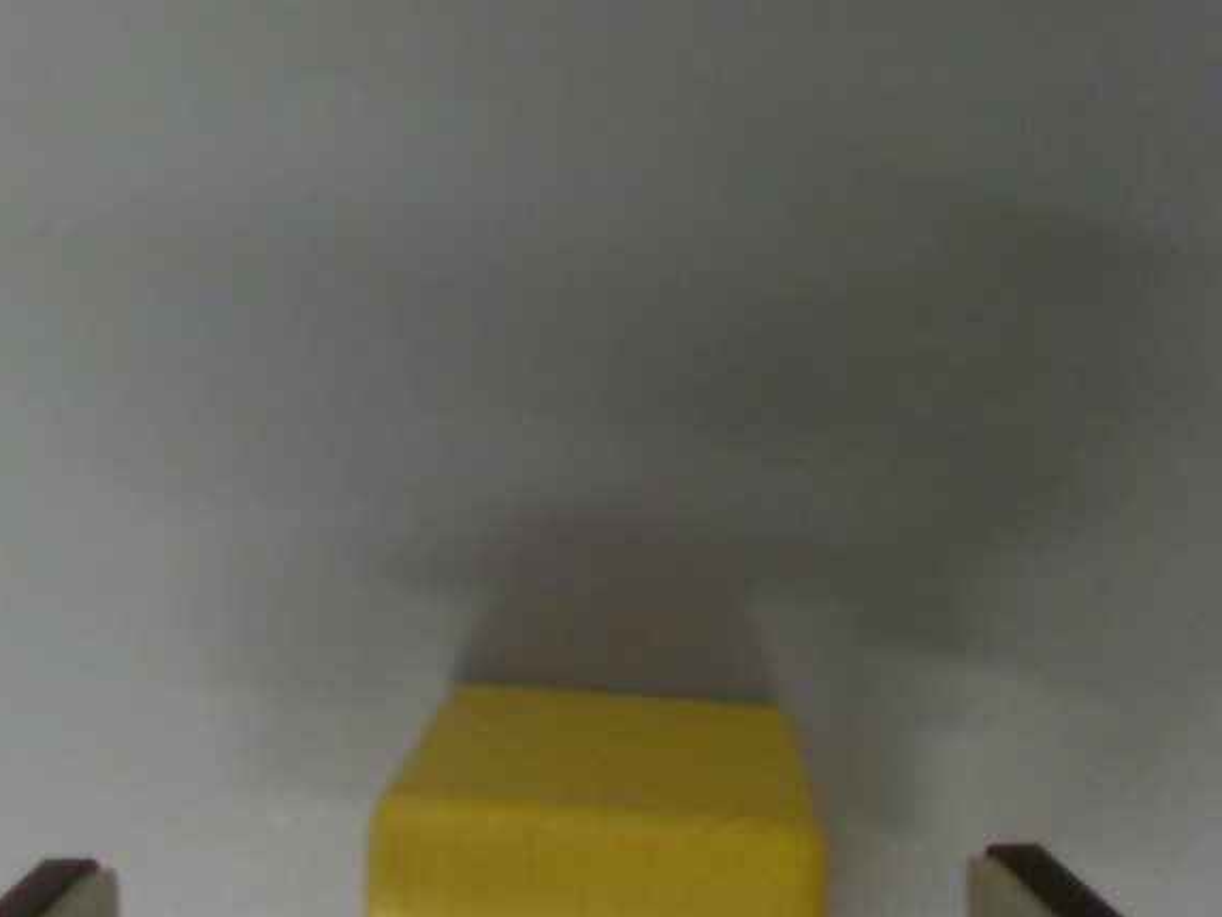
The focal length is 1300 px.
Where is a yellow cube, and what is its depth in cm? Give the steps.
Location: (542, 802)
Opposite edges: (382, 801), (809, 801)
Span in the image = 809 - 382 = 427 px
Physical span ≈ 4.3 cm
Depth = focal length * physical span / span in the image = 1300 * 4.3 / 427 = 13.1 cm
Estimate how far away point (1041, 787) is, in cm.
16.3
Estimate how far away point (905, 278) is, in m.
0.159
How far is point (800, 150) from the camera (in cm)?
15.8
